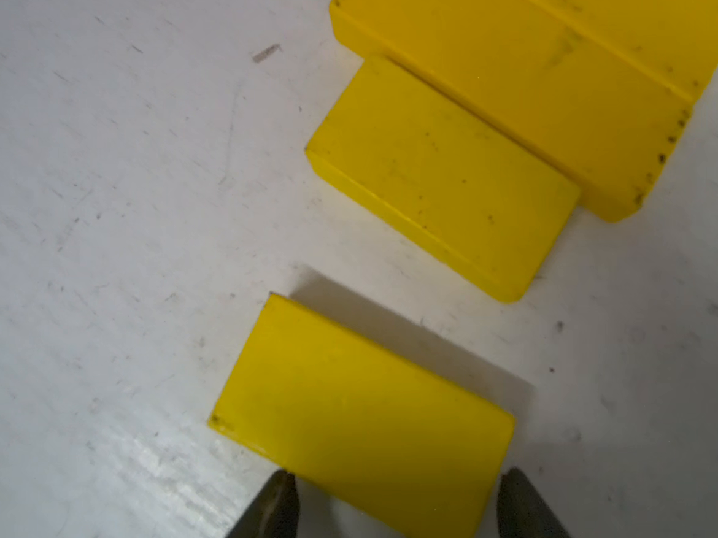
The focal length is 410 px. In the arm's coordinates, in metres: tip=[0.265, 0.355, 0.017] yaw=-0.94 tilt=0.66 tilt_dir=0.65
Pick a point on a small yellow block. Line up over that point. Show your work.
Small yellow block: pixel (363, 426)
Spot straight below the gripper: (399, 493)
Gap right in the image ≈ -0.009 m
Gap up in the image ≈ 0.015 m
Image right, in the arm's axes = (cos(yaw), sin(yaw)) = (cos(-0.94), sin(-0.94)) = (0.590, -0.808)
Image up, in the arm's axes = (-sin(yaw), cos(yaw)) = (0.808, 0.590)
Move = gap right × image right + gap up × image up = -0.009 × (0.590, -0.808) + 0.015 × (0.808, 0.590) = (0.007, 0.016) m
Goal = tip + move = (0.265, 0.355) + (0.007, 0.016) = (0.272, 0.371) m
Length of the move = √(0.007² + 0.016²) = 0.017 m
Lined up before moving (within 0.02 m)? 0.017 < 0.02, so yes
